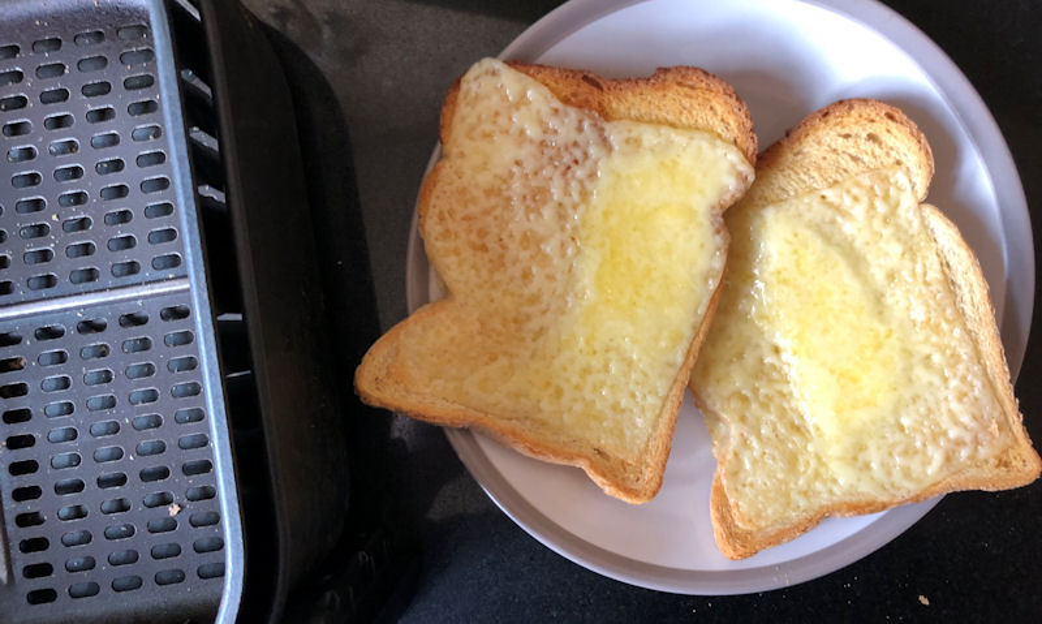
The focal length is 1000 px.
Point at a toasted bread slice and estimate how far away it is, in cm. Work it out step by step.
Pixel: (571, 263)
Edges: (508, 443), (633, 80)
Size in the image = √((633 - 508)² + (443 - 80)²) = 384 px
Real size ≈ 12.3 cm
Distance from the camera = focal length · real size / size in the image = 1000 · 12.3 / 384 = 32.0 cm
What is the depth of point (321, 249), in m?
0.355
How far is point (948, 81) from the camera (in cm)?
32.0
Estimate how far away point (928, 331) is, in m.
0.323
